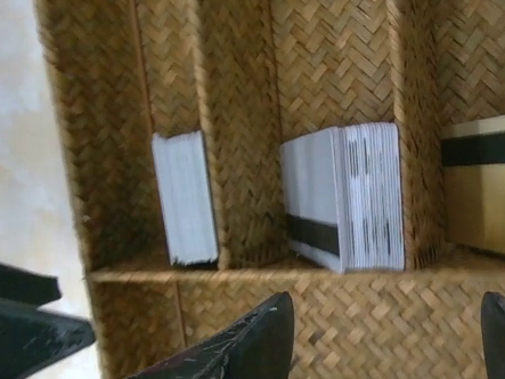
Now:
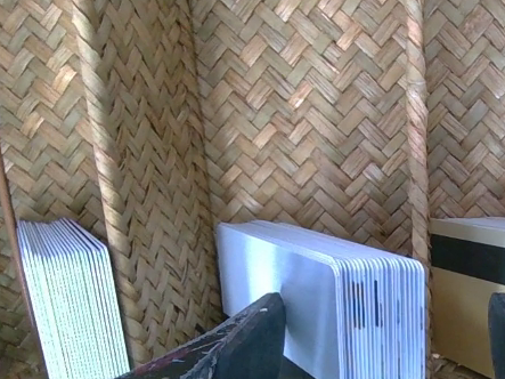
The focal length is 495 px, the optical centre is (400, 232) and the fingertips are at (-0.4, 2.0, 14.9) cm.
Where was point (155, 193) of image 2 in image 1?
[236, 106]
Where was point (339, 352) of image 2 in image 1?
[338, 194]
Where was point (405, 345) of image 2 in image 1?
[386, 186]
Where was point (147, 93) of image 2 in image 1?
[232, 36]
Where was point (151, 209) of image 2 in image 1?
[233, 116]
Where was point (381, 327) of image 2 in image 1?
[369, 174]
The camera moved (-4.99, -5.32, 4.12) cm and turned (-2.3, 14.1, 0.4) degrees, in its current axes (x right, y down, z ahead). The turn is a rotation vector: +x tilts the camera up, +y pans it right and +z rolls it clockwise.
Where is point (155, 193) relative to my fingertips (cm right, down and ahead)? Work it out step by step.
Same point in image 1: (236, 106)
Lens distortion: small
Without the rotation = (236, 106) rotated by (2.3, -14.1, -0.4) degrees = (81, 69)
Parallax in y = 69 - 193 = -124 px
Pixels from centre = 69 - 232 = -163 px
Depth = (focal length · move down - pixels from centre · move ahead) / parallax = (495 · (-5.32) - (-163) · 4.12) / (-124) = (-2633.4 - (-671.56)) / (-124) = -1961.84 / (-124) = 15.8 cm
Right of the camera = (x - centre x) · depth / focal length = (155 - 400) · 15.8 / 495 = -7.8 cm
Down from the camera = (y - centre y) · depth / focal length = (193 - 232) · 15.8 / 495 = -1.2 cm
From the fingertips = (right, down, depth) - fingertips = (-7.8, -1.2, 15.8) - (-0.4, 2.0, 14.9) = (-7.4, -3.2, 0.9) cm
If I closed now, would that point be between the fingertips? no
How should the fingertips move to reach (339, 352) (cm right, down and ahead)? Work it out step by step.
Same point in image 1: (338, 194)
Lens distortion: small
Without the rotation = (338, 194) rotated by (2.3, -14.1, -0.4) degrees = (207, 172)
Parallax in y = 172 - 352 = -180 px
Pixels from centre = 172 - 232 = -60 px
Depth = (focal length · move down - pixels from centre · move ahead) / parallax = (495 · (-5.32) - (-60) · 4.12) / (-180) = (-2633.4 - (-247.2)) / (-180) = -2386.2 / (-180) = 13.3 cm
Right of the camera = (x - centre x) · depth / focal length = (339 - 400) · 13.3 / 495 = -1.6 cm
Down from the camera = (y - centre y) · depth / focal length = (352 - 232) · 13.3 / 495 = 3.2 cm
From the fingertips = (right, down, depth) - fingertips = (-1.6, 3.2, 13.3) - (-0.4, 2.0, 14.9) = (-1.2, 1.2, -1.6) cm
If I closed now, would that point be between the fingertips? yes
